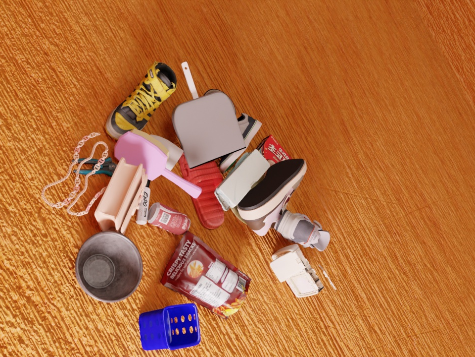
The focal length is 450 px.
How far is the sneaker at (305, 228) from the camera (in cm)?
123.5
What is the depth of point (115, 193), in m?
0.956
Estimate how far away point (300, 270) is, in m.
1.158
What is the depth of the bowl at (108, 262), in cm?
94.8
